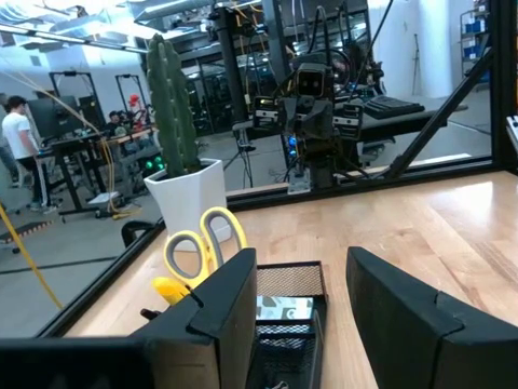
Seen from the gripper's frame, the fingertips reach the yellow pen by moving 81 mm to the left, 102 mm down and 129 mm forward.
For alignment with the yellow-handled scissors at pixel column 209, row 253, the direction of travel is left.
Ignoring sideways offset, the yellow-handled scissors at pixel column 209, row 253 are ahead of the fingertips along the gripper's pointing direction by 178 mm.
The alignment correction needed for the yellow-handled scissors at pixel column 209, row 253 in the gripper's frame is 61 mm to the left and 96 mm down.
